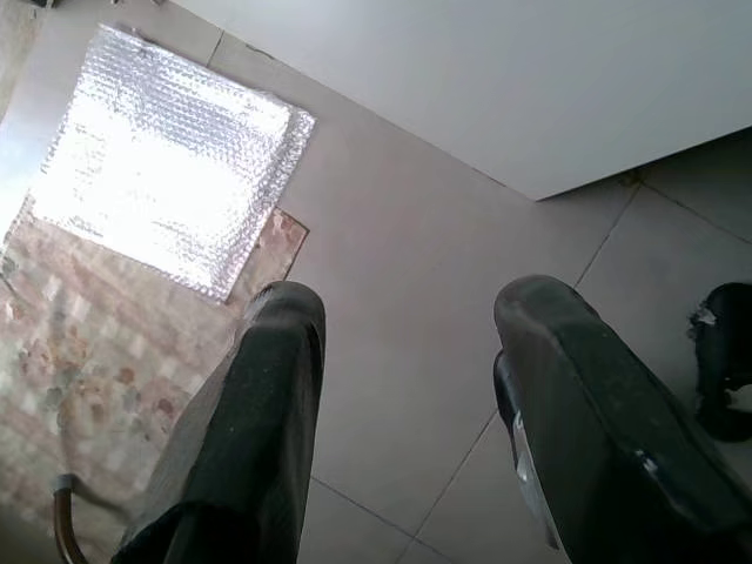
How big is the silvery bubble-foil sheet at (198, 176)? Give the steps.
Real size ≈ 33.4 cm
Edges: (66, 115), (271, 210)
Size in pixels = sqrt((271 - 66)^2 + (210 - 115)^2) = 226 px
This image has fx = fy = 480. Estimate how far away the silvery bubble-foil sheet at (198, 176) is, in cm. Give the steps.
Depth = focal length * real size / size in pixels = 480 * 33.4 / 226 = 70.9 cm
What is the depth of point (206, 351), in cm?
70.4
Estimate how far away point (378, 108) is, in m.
0.612
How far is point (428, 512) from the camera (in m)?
0.696
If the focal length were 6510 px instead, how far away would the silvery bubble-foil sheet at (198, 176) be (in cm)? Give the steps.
Depth = focal length * real size / size in pixels = 6510 * 33.4 / 226 = 962.1 cm
